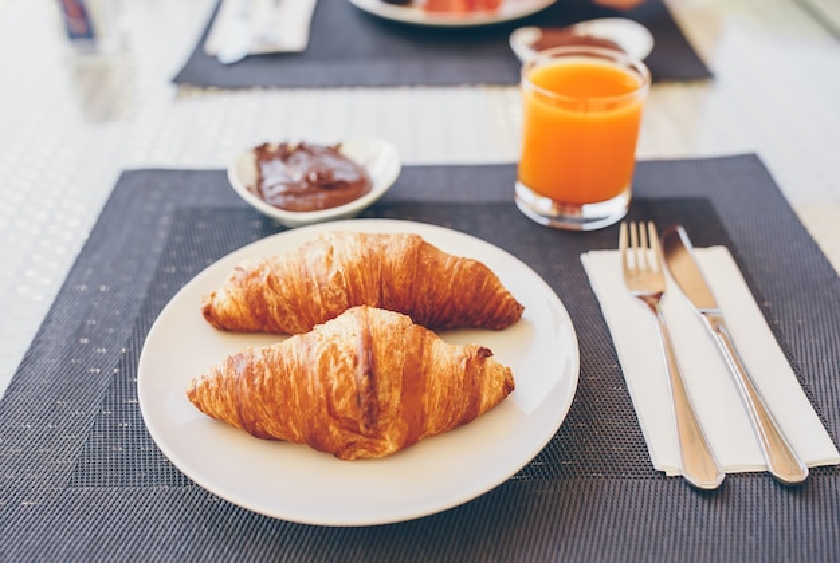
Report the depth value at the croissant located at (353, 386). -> 0.515 m
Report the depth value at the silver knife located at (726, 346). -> 0.590 m
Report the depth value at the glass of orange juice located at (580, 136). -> 0.677 m
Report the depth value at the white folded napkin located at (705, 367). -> 0.583 m
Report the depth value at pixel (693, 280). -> 0.640 m
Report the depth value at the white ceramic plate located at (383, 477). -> 0.509 m
